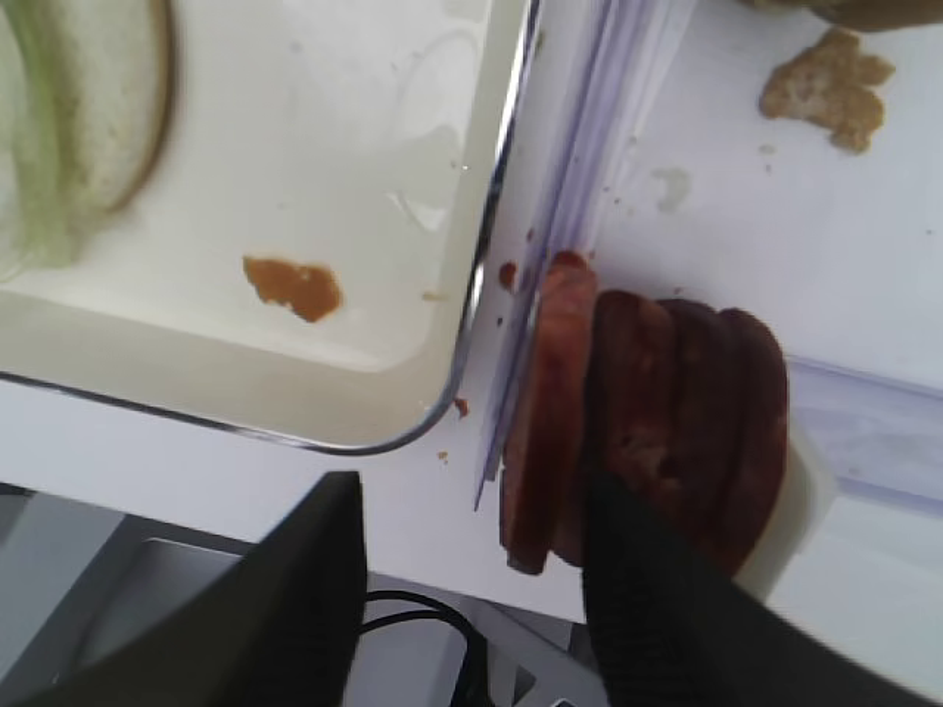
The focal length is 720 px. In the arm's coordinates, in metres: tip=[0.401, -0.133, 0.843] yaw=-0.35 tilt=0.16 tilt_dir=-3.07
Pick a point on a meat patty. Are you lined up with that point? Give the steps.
Meat patty: at (545, 441)
Where the gripper would land: (515, 334)
Gap right in the image ~ 0.011 m
Gap up in the image ~ 0.014 m, ignoring height (the point only appears below the landing spot because of the viewpoint)
Image right, in the arm's axes = (cos(yaw), sin(yaw)) = (cos(-0.35), sin(-0.35)) = (0.939, -0.343)
Image up, in the arm's axes = (-sin(yaw), cos(yaw)) = (0.343, 0.939)
Move = gap right * image right + gap up * image up = 0.011 * (0.939, -0.343) + 0.014 * (0.343, 0.939) = (0.015, 0.009) m
Target = tip + move = (0.401, -0.133) + (0.015, 0.009) = (0.416, -0.124) m
Length of the move = sqrt(0.015**2 + 0.009**2) = 0.017 m
Lined up (within 0.02 m)? 0.017 < 0.02, so yes
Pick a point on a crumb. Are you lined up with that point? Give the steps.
Crumb: at (819, 87)
Where the gripper would land: (515, 334)
Gap right in the image ~ 0.062 m
Gap up in the image ~ 0.062 m
Image right, in the arm's axes = (cos(yaw), sin(yaw)) = (cos(-0.35), sin(-0.35)) = (0.939, -0.343)
Image up, in the arm's axes = (-sin(yaw), cos(yaw)) = (0.343, 0.939)
Move = gap right * image right + gap up * image up = 0.062 * (0.939, -0.343) + 0.062 * (0.343, 0.939) = (0.079, 0.037) m
Target = tip + move = (0.401, -0.133) + (0.079, 0.037) = (0.480, -0.096) m
Length of the move = sqrt(0.079**2 + 0.037**2) = 0.087 m
Lined up (within 0.02 m)? 0.087 >= 0.02, so no
